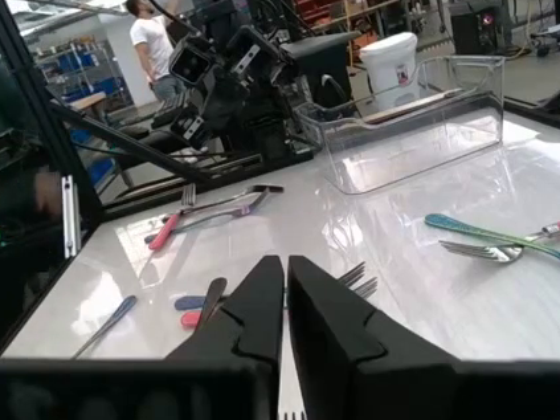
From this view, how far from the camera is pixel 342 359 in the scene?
2.50 inches

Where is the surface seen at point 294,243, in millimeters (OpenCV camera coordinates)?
(17, 41, 529)

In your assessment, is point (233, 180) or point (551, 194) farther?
point (233, 180)

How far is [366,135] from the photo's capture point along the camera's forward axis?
25.39 inches

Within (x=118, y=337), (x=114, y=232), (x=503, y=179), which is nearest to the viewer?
(x=118, y=337)

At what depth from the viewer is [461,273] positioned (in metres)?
0.385

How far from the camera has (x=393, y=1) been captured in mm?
4233

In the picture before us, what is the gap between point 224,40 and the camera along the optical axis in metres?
0.633

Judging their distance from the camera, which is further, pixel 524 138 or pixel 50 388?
pixel 524 138

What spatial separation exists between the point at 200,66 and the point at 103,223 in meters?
0.407

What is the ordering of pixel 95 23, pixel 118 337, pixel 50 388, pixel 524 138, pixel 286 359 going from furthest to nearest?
pixel 95 23 > pixel 524 138 > pixel 118 337 > pixel 286 359 > pixel 50 388

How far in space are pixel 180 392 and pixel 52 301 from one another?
632 millimetres

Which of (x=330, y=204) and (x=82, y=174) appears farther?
(x=82, y=174)

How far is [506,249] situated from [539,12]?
4964mm

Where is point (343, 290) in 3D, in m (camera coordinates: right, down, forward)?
(0.012, 0.016, 0.084)

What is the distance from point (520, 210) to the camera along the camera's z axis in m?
0.457

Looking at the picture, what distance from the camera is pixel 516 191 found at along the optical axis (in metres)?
0.494

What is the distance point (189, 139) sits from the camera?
23.99 inches

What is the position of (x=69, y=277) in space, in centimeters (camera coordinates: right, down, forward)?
(-32.4, 10.4, 63.1)

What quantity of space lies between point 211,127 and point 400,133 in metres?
0.291

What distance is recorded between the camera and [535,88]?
10.318ft

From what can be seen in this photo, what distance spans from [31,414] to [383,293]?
37.9 cm

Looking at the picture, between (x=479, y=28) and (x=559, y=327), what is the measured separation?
4.523m
